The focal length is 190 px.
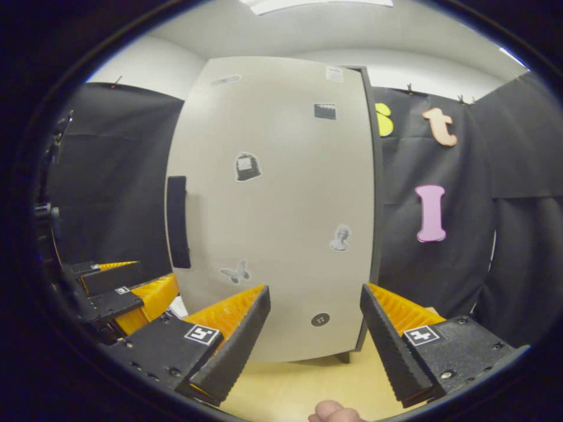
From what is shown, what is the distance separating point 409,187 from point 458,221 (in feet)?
1.07

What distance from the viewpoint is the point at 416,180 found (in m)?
0.70

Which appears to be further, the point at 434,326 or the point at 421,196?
the point at 421,196

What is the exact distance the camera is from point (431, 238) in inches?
26.04

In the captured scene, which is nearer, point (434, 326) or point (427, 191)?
point (434, 326)

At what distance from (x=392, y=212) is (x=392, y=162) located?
275mm

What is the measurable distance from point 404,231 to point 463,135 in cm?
71.7

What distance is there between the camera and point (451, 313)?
1.914 feet

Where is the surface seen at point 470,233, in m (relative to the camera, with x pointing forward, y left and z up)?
(0.567, -0.910, -0.122)

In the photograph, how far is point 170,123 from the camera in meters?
0.42

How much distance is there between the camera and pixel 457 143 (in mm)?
587

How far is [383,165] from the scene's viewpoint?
0.77 m

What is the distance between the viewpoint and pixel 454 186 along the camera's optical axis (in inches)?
24.08

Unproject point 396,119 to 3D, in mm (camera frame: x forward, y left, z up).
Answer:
(726, -563, 544)

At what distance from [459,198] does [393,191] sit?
0.36m

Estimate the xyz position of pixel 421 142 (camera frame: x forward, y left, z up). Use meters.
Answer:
(0.681, -0.668, 0.400)

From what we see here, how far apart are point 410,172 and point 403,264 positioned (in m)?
0.50

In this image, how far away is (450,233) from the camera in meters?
0.62

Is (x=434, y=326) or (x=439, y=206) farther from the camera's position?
(x=439, y=206)

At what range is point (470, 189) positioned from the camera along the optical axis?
0.57 metres

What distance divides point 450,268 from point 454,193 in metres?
0.43
